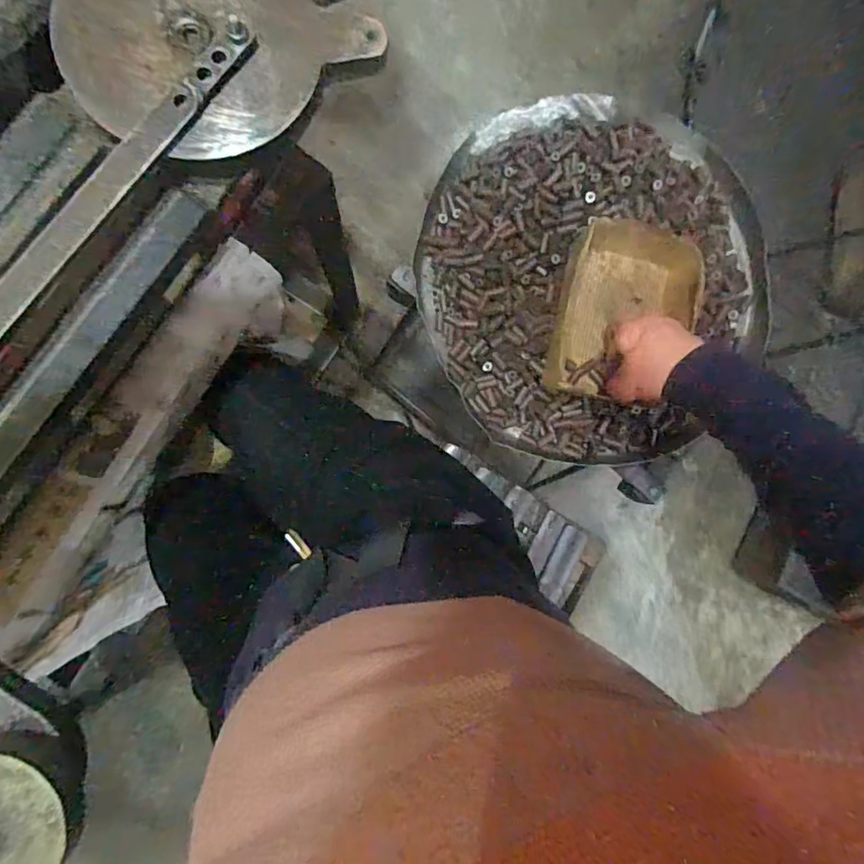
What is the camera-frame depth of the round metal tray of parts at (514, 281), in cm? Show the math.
Edges: (590, 93), (590, 465)
Actual size across the view: about 39.2 cm
Size in pixels = 465 - 93 = 372 px
Focal length: about 530 px
Depth = focal length * actual size / size in pixels = 530 * 39.2 / 372 = 55.8 cm
